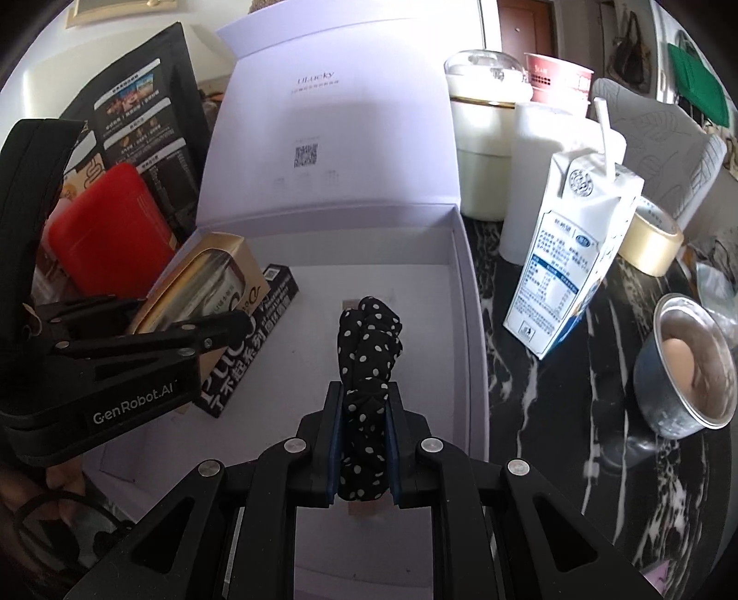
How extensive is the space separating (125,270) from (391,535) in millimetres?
247

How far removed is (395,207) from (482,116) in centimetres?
10.9

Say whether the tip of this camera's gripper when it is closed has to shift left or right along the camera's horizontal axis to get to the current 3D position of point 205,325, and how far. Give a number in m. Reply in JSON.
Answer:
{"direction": "left", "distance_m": 0.081}

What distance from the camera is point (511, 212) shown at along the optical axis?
188mm

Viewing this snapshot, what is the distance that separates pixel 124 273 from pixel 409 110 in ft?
0.82

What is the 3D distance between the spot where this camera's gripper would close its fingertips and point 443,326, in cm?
7.9

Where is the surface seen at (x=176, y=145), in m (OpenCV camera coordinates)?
(-0.179, -0.163, 0.194)

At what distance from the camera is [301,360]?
18.3cm

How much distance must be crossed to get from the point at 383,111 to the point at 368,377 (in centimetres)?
19.2

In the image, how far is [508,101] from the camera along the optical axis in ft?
0.50

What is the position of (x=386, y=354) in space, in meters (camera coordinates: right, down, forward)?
(0.010, 0.017, 0.125)

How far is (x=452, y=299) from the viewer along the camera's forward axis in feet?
0.63

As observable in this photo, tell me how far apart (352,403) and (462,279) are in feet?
0.31

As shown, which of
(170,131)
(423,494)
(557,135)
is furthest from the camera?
(170,131)

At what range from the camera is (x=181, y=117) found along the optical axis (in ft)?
0.59

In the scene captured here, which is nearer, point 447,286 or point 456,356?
point 456,356

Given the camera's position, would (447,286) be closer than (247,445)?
No

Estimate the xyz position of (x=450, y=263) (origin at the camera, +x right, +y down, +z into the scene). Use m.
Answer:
(0.064, -0.038, 0.197)

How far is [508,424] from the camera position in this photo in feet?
0.45

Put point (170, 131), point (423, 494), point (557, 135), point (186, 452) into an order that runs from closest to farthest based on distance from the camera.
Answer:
point (423, 494) → point (557, 135) → point (186, 452) → point (170, 131)

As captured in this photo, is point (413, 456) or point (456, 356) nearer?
point (413, 456)

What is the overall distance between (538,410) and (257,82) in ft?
1.20

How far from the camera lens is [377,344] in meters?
0.13

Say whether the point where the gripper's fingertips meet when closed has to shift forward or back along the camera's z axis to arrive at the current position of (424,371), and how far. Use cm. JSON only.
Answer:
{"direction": "forward", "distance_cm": 3.6}

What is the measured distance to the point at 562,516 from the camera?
0.138 feet

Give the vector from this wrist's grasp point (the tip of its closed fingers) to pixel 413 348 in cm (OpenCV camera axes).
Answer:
(3.0, -1.6, 4.7)

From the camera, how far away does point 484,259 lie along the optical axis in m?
0.22
